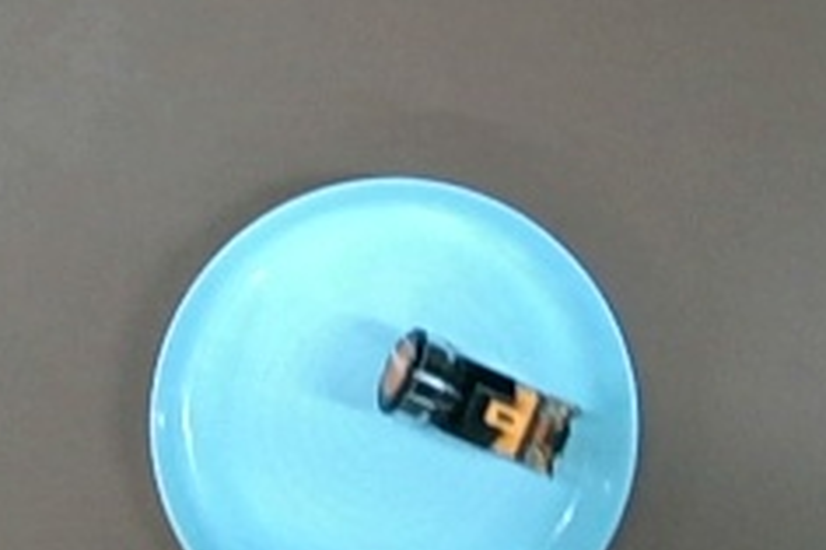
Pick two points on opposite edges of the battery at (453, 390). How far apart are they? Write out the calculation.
Actual size ≈ 7.0 cm
Endpoints: (390, 364), (564, 438)
Size in pixels = sqrt((564 - 390)^2 + (438 - 364)^2) = 189 px
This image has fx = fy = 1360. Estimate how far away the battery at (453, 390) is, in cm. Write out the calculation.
Distance = focal length * actual size / size in pixels = 1360 * 7.0 / 189 = 50.4 cm
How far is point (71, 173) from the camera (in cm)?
53.9
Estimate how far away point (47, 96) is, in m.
0.541
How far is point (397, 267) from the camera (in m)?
0.530
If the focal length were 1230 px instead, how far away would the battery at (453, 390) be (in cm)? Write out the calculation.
Distance = focal length * actual size / size in pixels = 1230 * 7.0 / 189 = 45.6 cm
